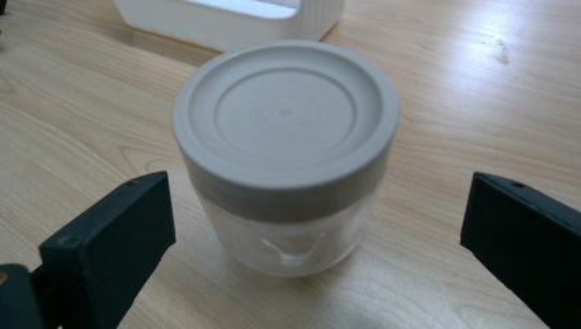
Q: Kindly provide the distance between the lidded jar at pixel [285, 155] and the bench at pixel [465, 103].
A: Approx. 19.6 cm.
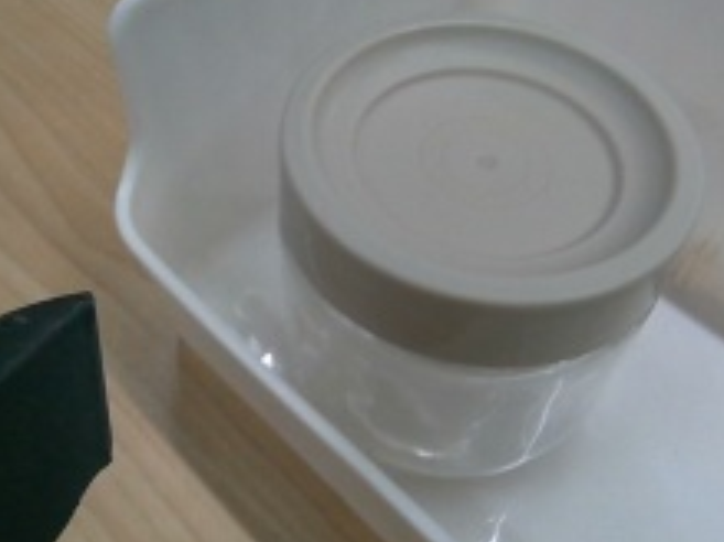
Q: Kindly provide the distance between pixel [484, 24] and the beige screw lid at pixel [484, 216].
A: Approx. 5.1 cm.
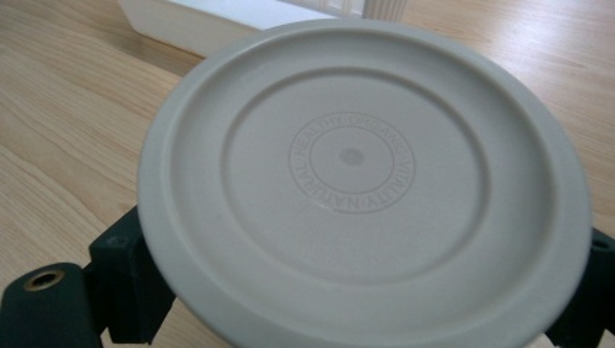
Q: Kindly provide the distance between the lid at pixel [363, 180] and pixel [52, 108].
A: Approx. 25.2 cm.
